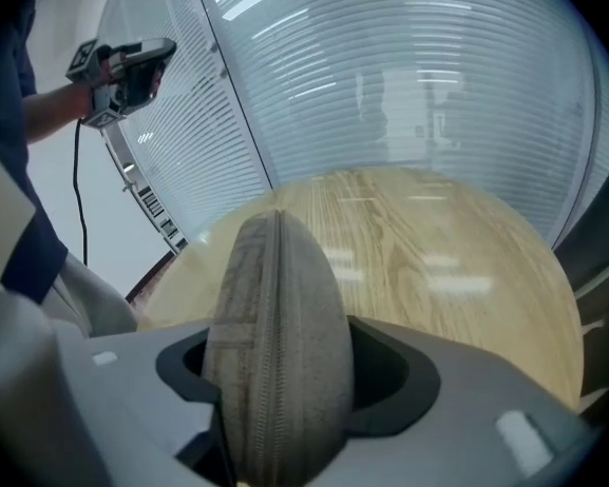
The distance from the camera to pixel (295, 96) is 32.8 centimetres.
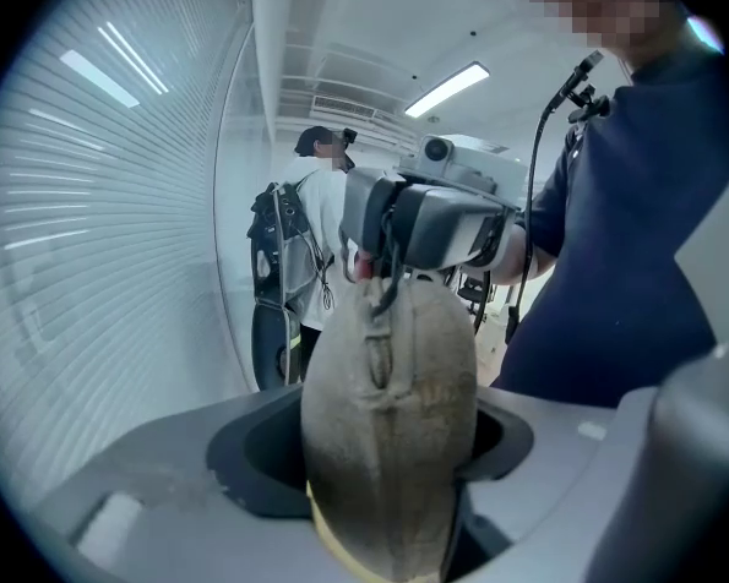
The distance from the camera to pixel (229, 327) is 88.5 centimetres.
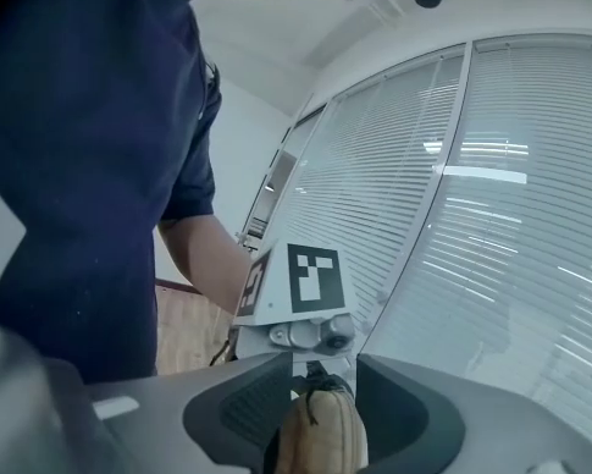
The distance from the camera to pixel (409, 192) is 53.1 centimetres.
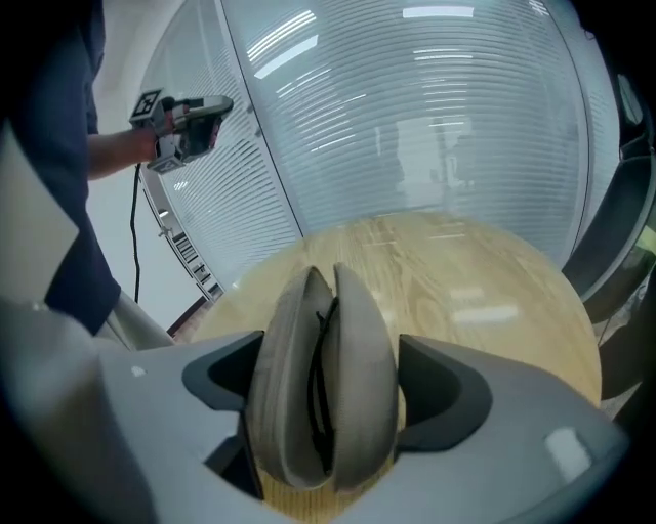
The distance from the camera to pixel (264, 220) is 65.4 centimetres.
